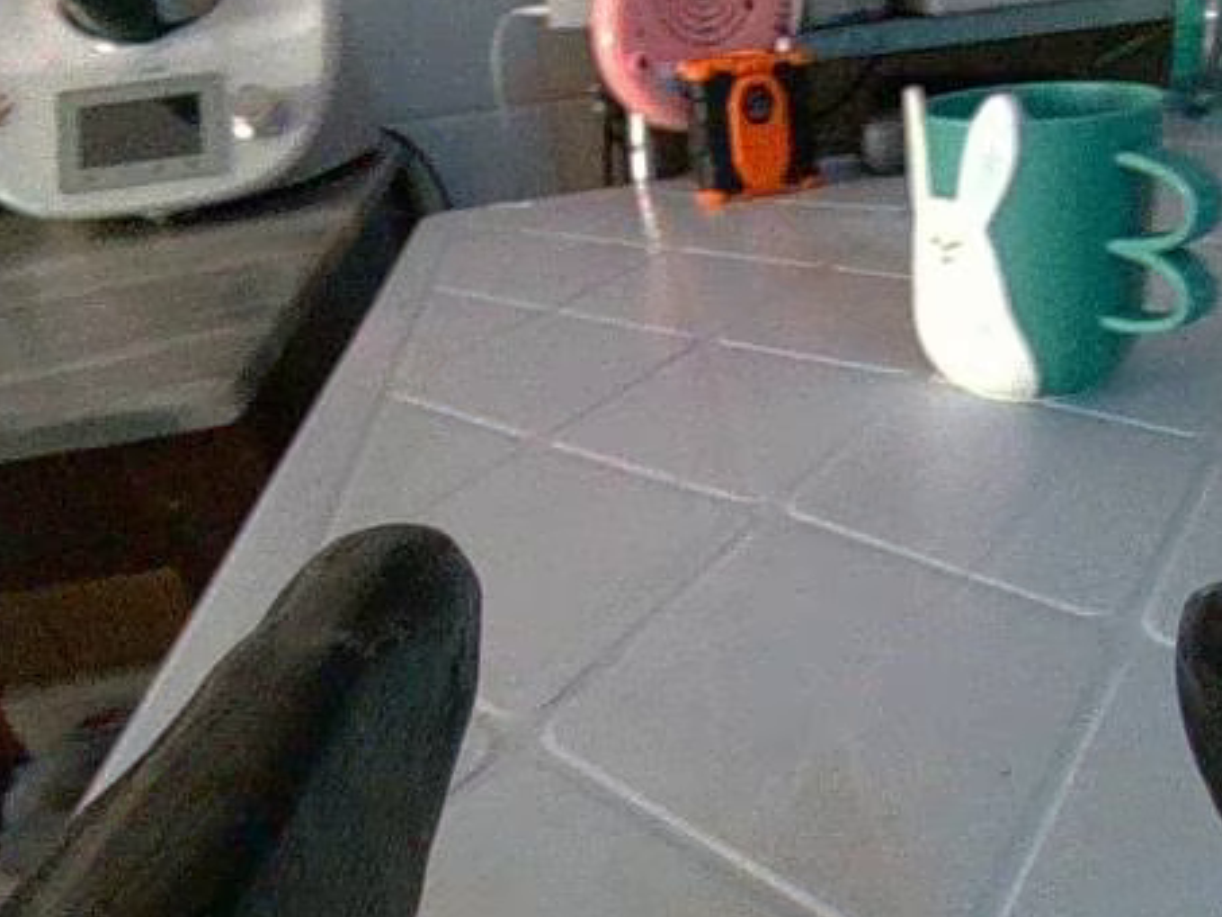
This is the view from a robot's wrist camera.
Measured across, the teal mug comes to 0.090 m.
As far as I can tell, the teal mug is 0.313 m from the camera.
